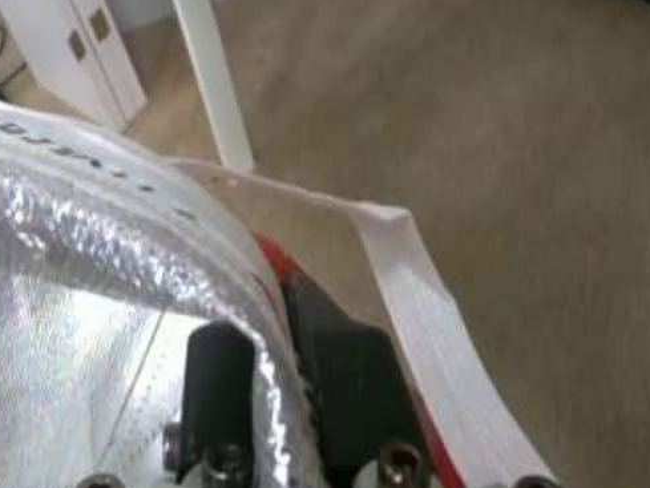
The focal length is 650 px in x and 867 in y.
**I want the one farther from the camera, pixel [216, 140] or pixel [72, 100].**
Pixel [72, 100]

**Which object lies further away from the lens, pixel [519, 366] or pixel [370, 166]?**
Pixel [370, 166]

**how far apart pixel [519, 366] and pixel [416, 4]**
61.4cm

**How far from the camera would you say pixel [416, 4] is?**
121.4cm

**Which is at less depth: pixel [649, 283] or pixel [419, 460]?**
Pixel [419, 460]

